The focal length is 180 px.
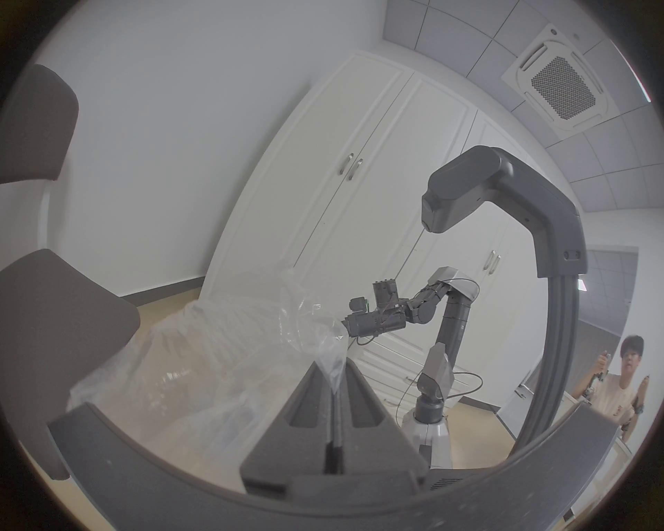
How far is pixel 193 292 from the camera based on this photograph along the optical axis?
1002mm

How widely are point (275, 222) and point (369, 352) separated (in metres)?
0.723

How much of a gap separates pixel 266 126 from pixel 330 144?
45.7 centimetres

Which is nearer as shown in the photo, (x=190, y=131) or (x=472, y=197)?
(x=472, y=197)

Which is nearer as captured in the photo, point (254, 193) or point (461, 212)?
point (461, 212)

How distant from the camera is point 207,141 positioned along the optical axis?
22.66 inches

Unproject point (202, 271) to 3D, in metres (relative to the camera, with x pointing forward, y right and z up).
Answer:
(1.050, -0.871, -0.039)

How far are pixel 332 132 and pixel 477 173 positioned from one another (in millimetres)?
753

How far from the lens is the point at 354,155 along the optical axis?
684mm

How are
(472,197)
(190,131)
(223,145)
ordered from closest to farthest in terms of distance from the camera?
(472,197) → (190,131) → (223,145)

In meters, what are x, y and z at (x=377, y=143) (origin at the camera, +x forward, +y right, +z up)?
(0.667, 0.201, 0.525)

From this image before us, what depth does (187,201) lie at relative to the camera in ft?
2.193

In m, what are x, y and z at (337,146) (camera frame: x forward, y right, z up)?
(0.687, 0.027, 0.518)

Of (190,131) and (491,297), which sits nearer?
(190,131)

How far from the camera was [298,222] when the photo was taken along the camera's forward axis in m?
0.744

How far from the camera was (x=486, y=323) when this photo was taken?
69.5 centimetres

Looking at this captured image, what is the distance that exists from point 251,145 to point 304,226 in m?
0.597

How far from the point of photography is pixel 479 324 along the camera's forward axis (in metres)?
0.700

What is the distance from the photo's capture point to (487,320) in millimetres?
693

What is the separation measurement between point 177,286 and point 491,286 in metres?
1.716

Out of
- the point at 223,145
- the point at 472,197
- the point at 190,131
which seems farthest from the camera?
the point at 223,145

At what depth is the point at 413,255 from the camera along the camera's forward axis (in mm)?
706

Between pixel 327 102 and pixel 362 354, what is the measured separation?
1.201 meters
